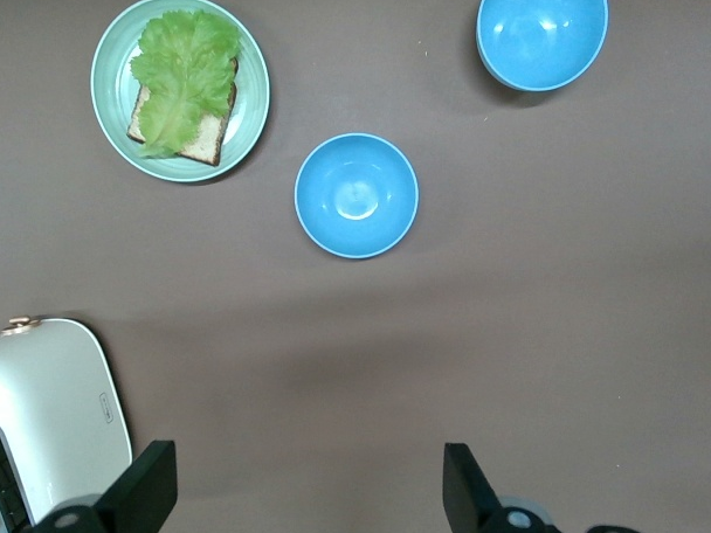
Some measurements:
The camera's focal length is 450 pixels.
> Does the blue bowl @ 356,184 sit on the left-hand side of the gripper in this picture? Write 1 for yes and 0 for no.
0
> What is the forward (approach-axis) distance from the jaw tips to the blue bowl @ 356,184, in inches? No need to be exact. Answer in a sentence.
The blue bowl @ 356,184 lies ahead of the gripper tips, along the gripper axis, by 15 inches.
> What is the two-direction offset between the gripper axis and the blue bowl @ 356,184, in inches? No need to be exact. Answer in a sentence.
Aligning the claw with the blue bowl @ 356,184 in the gripper frame takes 1 inch to the right and 6 inches up.
